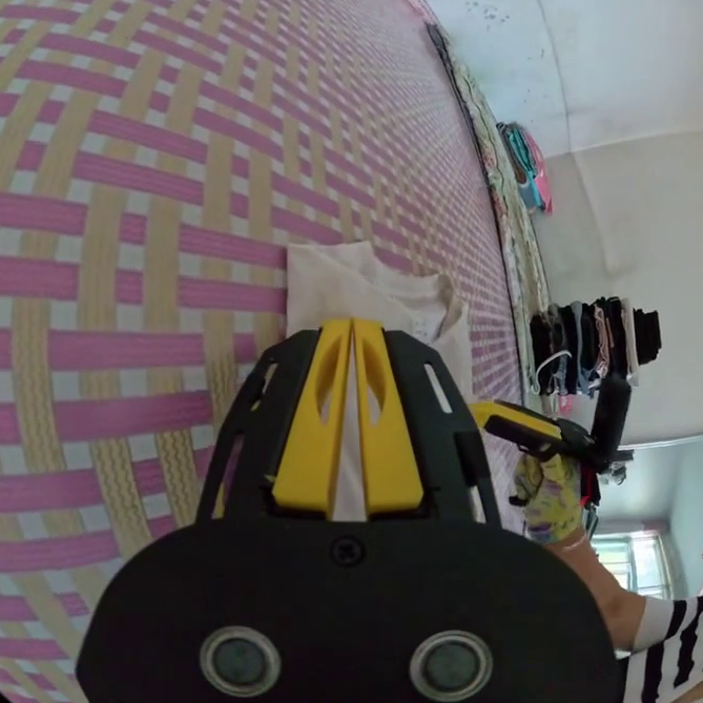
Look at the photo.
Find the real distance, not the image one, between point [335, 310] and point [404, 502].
18.0 cm
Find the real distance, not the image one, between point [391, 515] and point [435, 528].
1.4 cm
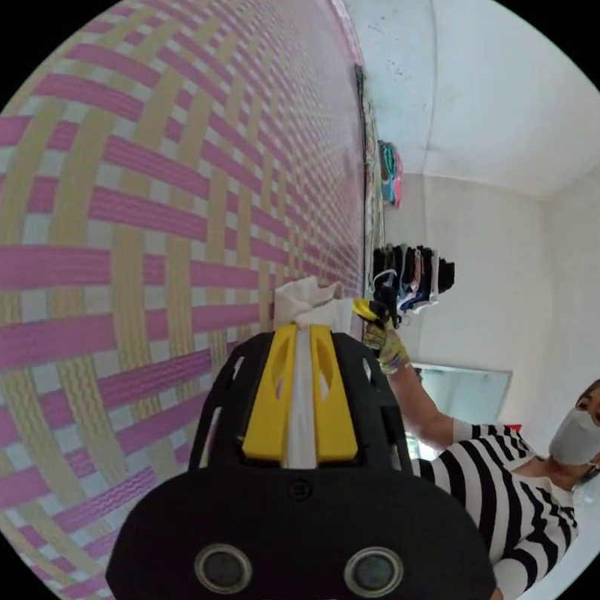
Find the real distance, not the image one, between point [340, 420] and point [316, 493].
3.0 cm
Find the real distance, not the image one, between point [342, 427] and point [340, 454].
1.0 cm
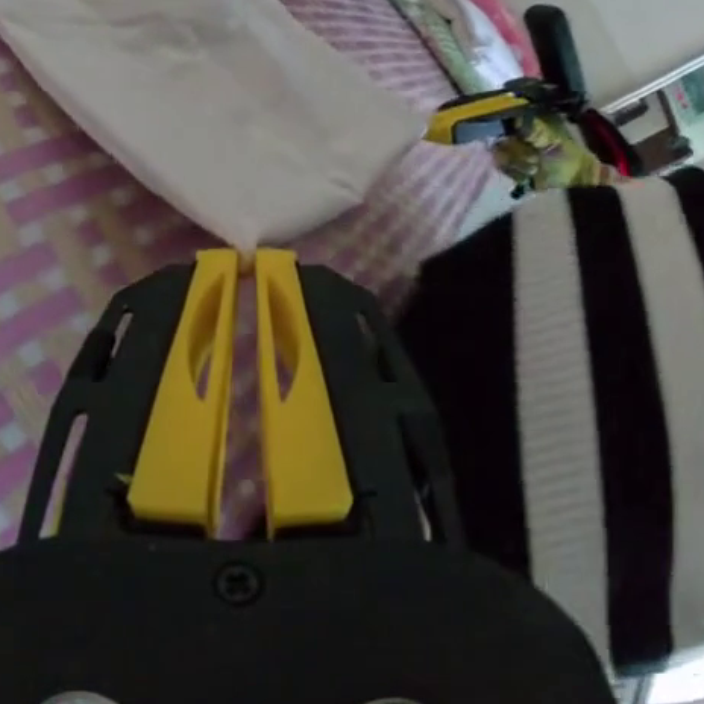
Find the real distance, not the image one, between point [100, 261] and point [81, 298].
2.3 cm
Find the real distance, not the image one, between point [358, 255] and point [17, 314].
28.0 cm
